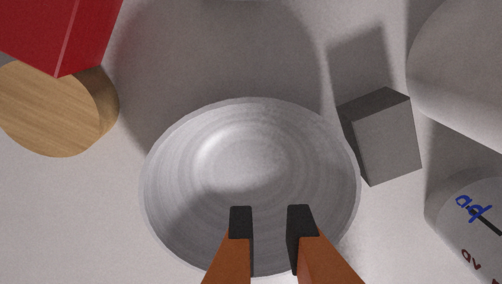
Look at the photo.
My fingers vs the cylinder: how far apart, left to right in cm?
11.2 cm to the left, roughly.
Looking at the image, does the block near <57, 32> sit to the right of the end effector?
Nope
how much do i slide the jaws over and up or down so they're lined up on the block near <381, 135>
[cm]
7.2 cm to the right and 2.0 cm up, then it's aligned.
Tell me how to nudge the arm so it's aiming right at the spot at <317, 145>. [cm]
It needs 3.8 cm to the right and 0.8 cm up.
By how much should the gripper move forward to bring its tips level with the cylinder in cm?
It's 5.1 cm.
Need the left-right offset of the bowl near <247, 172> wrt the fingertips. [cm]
Best guess: 0.8 cm to the left.
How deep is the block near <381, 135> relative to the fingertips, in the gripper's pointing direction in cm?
Looks like 5.3 cm.
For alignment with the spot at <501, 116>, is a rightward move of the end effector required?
Yep
